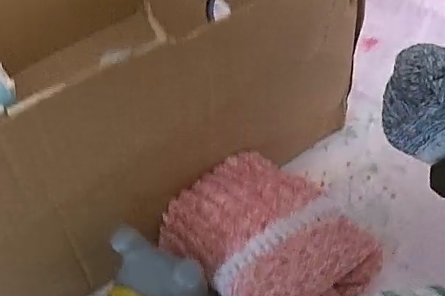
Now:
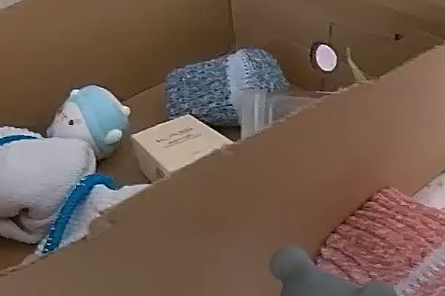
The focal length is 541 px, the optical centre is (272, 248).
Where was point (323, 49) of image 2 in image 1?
[218, 4]
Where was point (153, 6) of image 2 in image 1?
out of view
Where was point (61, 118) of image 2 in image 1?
out of view
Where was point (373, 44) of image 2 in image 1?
out of view
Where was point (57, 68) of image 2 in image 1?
out of view
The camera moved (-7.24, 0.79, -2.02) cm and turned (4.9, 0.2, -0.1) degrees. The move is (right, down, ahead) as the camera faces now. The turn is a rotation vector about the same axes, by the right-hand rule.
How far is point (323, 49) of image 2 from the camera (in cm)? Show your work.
In image 1: (218, 4)
Lens distortion: too large to triangulate
Depth ≈ 35.8 cm
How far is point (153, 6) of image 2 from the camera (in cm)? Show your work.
In image 1: out of view, so can't triangulate
Depth ≈ 34.7 cm
